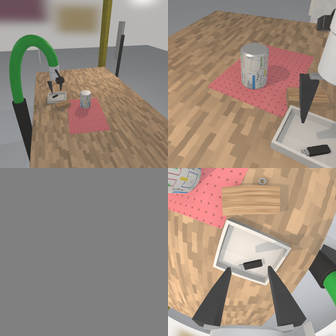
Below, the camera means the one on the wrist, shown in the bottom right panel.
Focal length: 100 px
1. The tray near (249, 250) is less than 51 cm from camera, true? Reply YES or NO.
YES
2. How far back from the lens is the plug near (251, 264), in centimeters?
In this image, the depth of the plug near (251, 264) is roughly 22 cm.
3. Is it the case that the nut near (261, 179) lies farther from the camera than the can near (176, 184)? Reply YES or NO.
YES
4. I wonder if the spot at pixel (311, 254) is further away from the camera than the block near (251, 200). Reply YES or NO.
YES
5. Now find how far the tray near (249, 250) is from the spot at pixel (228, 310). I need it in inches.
The actual distance between the spot at pixel (228, 310) and the tray near (249, 250) is close to 11 in.
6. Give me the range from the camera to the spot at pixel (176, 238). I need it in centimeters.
Measured from the camera, the spot at pixel (176, 238) is 21 cm away.
